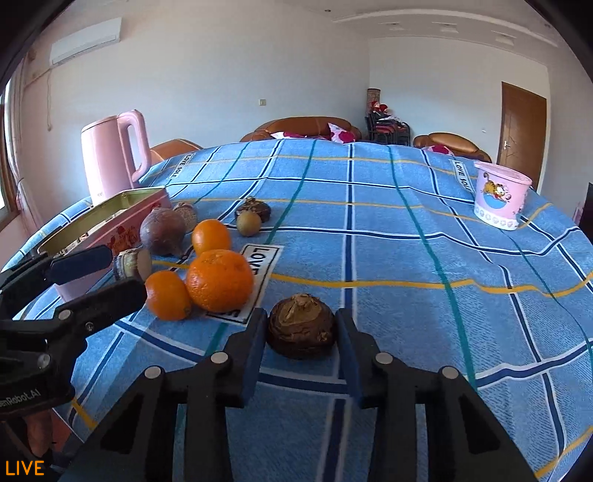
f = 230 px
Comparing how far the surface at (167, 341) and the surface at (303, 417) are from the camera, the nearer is the surface at (303, 417).
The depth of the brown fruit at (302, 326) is 4.0 inches.
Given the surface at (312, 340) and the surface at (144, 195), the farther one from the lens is the surface at (144, 195).
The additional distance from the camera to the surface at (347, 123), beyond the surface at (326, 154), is 104.0 inches.
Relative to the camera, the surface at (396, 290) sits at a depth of 6.0 inches.
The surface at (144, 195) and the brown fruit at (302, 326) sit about 13.1 inches from each other.
